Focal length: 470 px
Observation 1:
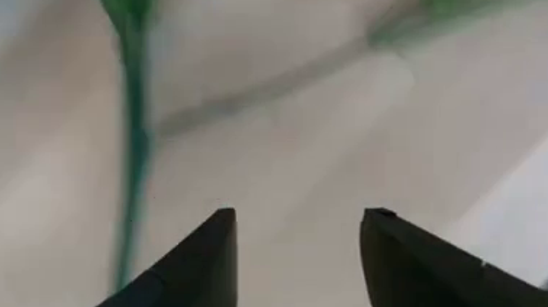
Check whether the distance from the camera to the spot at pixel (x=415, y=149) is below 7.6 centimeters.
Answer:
nope
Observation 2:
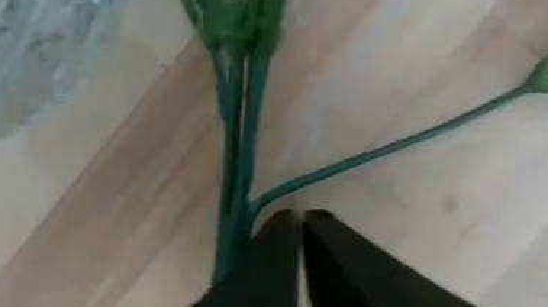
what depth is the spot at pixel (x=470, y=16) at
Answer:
10.0 centimeters
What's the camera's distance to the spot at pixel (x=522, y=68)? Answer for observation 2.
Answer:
10.4 centimeters
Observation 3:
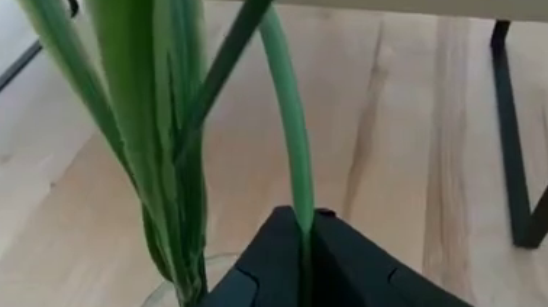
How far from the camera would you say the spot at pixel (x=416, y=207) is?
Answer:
28.2 centimeters
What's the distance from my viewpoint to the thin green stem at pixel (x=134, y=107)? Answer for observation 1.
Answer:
13.5 centimeters
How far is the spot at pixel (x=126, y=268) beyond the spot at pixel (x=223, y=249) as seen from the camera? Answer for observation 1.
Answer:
6.4 centimeters
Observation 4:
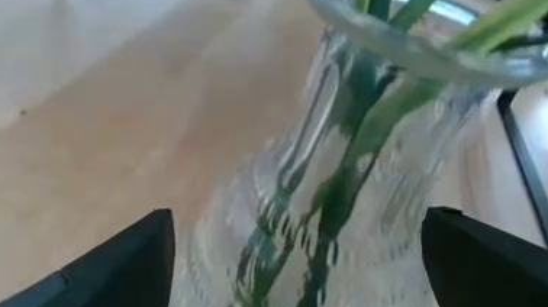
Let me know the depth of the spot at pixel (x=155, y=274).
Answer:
8.9 centimeters
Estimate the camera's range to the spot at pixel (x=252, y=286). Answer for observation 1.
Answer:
15.4 centimeters
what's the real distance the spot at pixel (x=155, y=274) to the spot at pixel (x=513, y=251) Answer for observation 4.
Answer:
6.4 centimeters
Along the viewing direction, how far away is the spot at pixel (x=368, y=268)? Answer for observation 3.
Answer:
7.5 centimeters
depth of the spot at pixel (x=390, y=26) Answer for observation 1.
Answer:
13.7 centimeters
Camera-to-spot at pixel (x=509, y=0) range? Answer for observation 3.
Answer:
16.6 centimeters
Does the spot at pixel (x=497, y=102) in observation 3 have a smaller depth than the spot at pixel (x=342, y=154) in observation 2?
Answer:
nope
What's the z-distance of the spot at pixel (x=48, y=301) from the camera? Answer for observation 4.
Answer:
6.4 centimeters
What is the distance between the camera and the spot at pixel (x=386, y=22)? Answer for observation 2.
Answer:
10.0 centimeters
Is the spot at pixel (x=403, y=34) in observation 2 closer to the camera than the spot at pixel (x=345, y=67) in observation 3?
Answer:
yep
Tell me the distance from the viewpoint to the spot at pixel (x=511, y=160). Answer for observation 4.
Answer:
33.3 centimeters
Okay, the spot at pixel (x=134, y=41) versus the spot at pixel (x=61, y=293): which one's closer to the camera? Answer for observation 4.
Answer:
the spot at pixel (x=61, y=293)
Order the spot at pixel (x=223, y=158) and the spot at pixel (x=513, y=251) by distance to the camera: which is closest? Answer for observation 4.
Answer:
the spot at pixel (x=513, y=251)
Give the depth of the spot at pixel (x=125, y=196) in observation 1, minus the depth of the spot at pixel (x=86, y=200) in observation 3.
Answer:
-15.4 centimeters
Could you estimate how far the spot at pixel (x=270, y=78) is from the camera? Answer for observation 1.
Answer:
13.7 centimeters
